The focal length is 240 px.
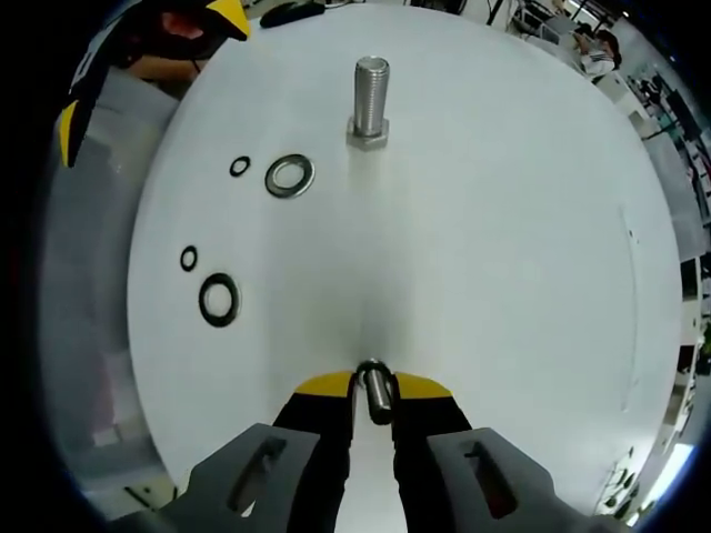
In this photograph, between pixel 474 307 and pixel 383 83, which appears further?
pixel 474 307

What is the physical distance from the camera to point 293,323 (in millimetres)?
134

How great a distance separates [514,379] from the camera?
0.13 metres

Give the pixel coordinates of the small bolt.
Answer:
(377,391)

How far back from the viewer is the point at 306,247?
0.14 metres

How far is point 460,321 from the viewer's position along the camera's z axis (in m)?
0.14

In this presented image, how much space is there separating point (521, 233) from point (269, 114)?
0.742 feet

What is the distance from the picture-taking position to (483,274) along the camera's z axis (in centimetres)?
14.2

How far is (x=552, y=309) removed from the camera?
0.457 ft

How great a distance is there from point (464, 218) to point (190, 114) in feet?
0.96

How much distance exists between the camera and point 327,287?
138mm

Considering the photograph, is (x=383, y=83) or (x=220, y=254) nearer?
(x=383, y=83)

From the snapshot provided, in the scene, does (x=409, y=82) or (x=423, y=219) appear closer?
(x=423, y=219)

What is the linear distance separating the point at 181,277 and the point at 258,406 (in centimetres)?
10.8

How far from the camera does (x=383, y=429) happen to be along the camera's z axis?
125 mm

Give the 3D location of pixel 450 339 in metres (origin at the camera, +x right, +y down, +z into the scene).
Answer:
(0.054, 0.042, 0.135)

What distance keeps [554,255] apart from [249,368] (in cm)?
24.1

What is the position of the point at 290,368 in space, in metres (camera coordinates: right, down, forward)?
(-0.044, 0.059, 0.130)
